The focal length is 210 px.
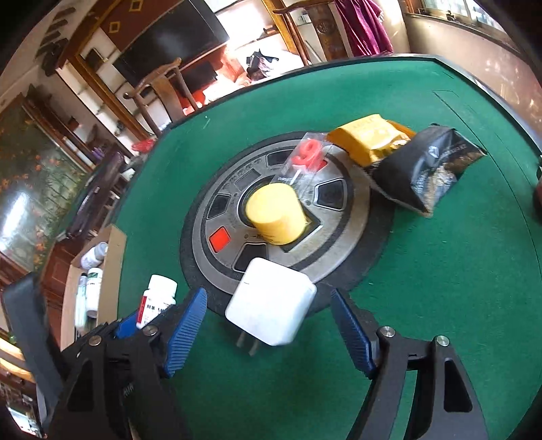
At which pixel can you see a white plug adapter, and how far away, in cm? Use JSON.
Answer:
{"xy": [271, 301], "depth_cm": 12.4}

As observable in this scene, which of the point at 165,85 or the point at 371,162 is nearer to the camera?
the point at 371,162

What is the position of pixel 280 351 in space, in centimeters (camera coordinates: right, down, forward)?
(0.9, 8.3, 13.0)

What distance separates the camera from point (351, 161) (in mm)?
188

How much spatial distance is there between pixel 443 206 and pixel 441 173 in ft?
0.09

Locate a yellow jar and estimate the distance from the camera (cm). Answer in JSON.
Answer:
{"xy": [275, 216], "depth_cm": 14.9}

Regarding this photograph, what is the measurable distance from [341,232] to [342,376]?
107 millimetres

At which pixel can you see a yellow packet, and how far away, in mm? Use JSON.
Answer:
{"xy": [369, 137], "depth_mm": 159}

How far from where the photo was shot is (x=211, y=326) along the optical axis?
6.40 inches

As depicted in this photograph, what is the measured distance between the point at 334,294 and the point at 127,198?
0.51 metres

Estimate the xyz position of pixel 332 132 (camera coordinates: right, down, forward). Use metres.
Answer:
(0.064, -0.101, 0.182)

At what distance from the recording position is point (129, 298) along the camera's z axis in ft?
0.75

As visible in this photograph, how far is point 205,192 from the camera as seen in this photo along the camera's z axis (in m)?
0.26

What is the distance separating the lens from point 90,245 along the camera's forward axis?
0.965ft

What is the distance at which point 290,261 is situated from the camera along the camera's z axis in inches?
6.41

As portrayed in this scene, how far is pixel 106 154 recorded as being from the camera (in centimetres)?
231.4

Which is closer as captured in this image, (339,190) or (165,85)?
(339,190)

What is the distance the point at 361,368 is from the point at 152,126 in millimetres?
1076

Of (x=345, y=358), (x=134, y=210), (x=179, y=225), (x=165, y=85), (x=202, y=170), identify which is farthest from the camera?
(x=165, y=85)

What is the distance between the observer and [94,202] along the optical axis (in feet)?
3.96
